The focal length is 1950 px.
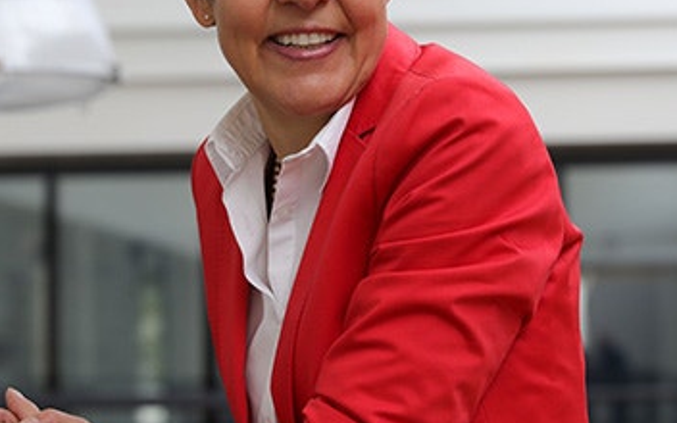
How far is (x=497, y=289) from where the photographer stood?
0.87m

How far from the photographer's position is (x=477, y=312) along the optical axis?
87 centimetres

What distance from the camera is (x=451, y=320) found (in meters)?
0.87

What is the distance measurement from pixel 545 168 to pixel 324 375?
143mm

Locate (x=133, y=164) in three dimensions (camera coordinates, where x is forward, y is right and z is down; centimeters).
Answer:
(672, -71, -16)

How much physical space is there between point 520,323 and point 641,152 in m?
5.73

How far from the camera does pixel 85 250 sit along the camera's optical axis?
6730 mm

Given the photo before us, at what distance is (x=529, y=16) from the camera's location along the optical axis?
625 centimetres

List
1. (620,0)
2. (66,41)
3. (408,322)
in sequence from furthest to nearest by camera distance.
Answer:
(620,0) > (66,41) > (408,322)

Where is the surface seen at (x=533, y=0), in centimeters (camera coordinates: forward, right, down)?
(627, 63, -68)

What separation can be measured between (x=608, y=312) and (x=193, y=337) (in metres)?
1.42

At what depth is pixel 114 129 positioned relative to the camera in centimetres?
647

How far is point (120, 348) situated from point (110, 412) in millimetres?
248

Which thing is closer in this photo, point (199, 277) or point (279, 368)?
point (279, 368)

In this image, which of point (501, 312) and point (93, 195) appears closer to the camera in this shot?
point (501, 312)

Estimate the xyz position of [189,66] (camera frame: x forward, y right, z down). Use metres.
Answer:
(6.40, -0.49, -0.48)

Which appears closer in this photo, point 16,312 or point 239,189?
point 239,189

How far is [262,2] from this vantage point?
93 centimetres

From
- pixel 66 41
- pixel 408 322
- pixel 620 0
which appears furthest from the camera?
pixel 620 0

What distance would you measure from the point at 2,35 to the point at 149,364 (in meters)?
3.51

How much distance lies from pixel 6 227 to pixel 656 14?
7.66ft

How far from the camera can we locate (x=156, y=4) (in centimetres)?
634

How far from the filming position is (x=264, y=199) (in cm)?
101
